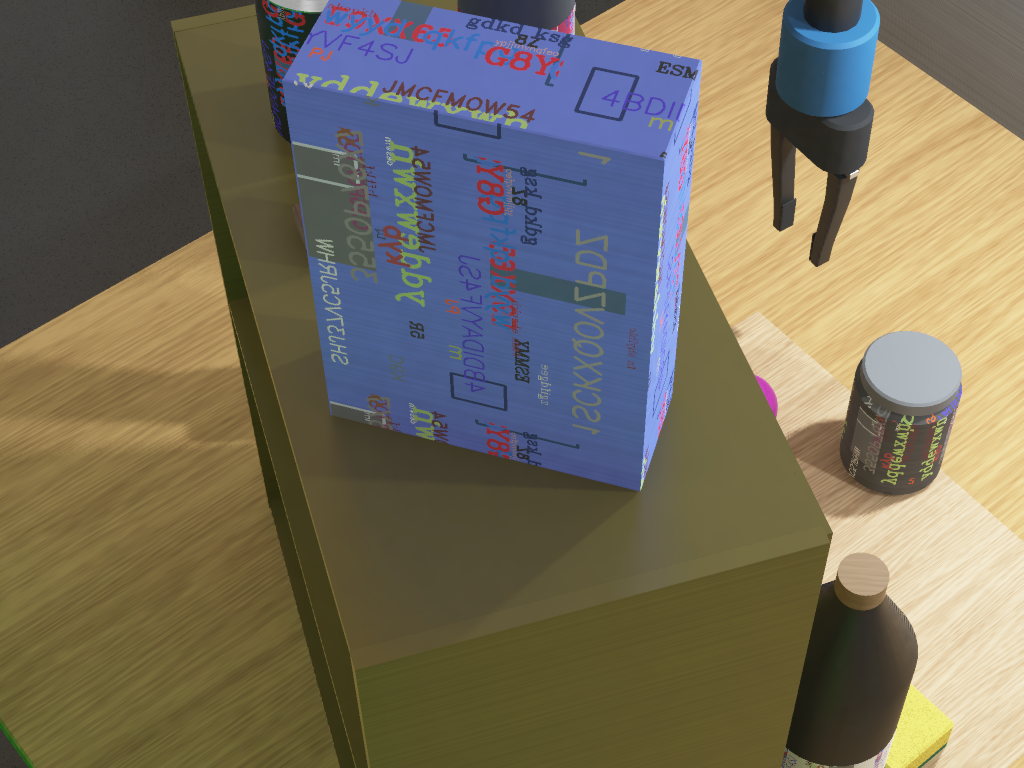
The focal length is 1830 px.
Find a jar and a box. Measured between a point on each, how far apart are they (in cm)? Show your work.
Jar: pixel (901, 412), depth ≈ 139.4 cm
Box: pixel (495, 230), depth ≈ 76.5 cm
Difference across the image ≈ 31.6 cm
Depth difference = 139.4 - 76.5 = 62.9 cm
Distance = √(difference across the image² + depth difference²) = √(31.6² + 62.9²) = 70.4 cm
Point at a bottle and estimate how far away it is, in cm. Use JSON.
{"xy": [852, 672], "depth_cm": 108.8}
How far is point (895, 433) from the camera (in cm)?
141.0
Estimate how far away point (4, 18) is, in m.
2.860
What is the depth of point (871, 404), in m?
1.408
